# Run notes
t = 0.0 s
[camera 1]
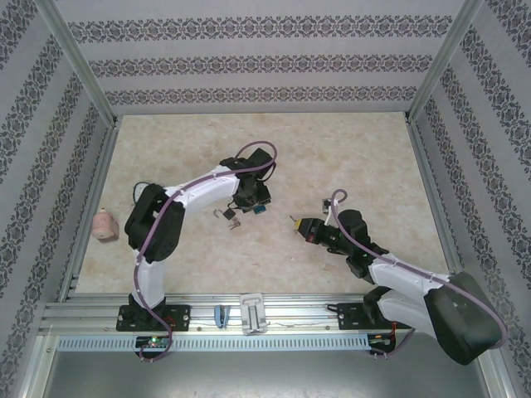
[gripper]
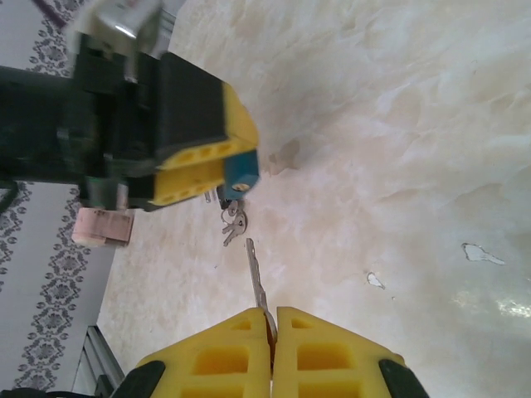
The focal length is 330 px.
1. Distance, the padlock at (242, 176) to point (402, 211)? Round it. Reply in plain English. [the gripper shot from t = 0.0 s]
A string stretched from the padlock at (242, 176) to point (402, 211) would measure 0.09 meters.
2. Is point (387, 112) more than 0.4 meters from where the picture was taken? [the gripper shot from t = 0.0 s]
No.
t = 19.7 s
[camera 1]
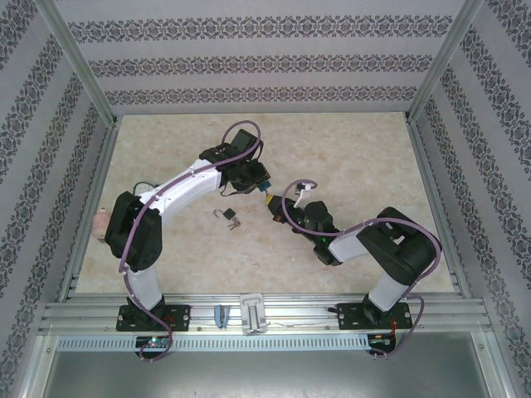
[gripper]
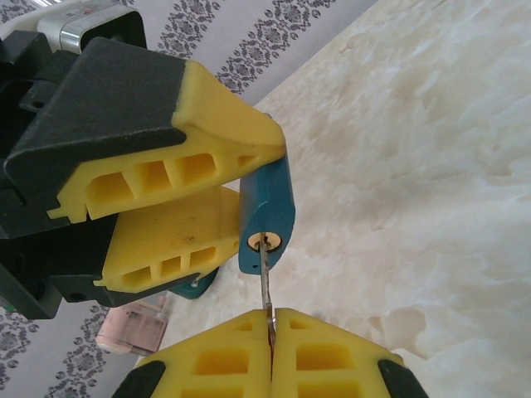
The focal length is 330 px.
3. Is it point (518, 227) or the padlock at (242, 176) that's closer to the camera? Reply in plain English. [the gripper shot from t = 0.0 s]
From the camera's viewpoint, the closer of point (518, 227) and the padlock at (242, 176) is point (518, 227).
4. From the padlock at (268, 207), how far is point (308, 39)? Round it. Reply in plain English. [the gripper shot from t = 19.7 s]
The distance from the padlock at (268, 207) to point (308, 39) is 0.55 meters.
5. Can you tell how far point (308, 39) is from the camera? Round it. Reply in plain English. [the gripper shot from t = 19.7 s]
Along the camera's viewing axis, point (308, 39) is 0.56 meters out.
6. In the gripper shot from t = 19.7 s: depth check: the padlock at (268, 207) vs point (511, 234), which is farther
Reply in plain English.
Of the padlock at (268, 207) and point (511, 234), the one farther from the camera is point (511, 234).
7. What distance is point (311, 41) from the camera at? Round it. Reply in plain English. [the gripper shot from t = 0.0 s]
Judging by eye, point (311, 41) is 0.28 meters from the camera.
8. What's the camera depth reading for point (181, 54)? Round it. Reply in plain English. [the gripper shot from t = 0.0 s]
The depth of point (181, 54) is 0.63 meters.
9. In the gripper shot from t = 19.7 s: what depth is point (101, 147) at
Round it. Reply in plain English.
The photo places point (101, 147) at a depth of 0.07 meters.
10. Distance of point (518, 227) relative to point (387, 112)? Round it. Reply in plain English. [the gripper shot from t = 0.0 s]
A string stretched from point (387, 112) to point (518, 227) would measure 0.10 meters.
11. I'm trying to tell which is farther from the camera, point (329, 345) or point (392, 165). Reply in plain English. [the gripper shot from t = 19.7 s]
Comparing point (392, 165) and point (329, 345), the more distant object is point (392, 165).
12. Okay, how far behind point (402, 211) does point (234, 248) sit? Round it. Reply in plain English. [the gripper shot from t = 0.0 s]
Along the optical axis, point (234, 248) is offset behind point (402, 211) by 0.12 meters.
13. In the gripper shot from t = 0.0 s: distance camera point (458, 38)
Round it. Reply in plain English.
The distance between the lens and point (458, 38) is 0.17 meters.
